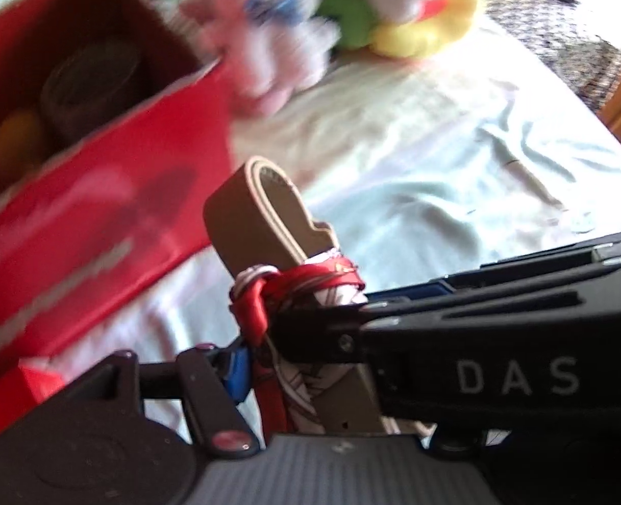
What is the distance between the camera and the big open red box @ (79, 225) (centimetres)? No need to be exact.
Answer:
14 cm.
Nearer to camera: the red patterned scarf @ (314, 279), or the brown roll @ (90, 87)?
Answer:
The red patterned scarf.
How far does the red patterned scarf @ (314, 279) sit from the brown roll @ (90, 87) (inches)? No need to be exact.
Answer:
10 in.
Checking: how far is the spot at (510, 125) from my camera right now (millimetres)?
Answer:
312 mm.
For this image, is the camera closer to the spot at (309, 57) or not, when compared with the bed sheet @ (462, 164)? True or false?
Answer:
True.
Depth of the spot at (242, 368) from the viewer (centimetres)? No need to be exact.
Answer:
11 cm.
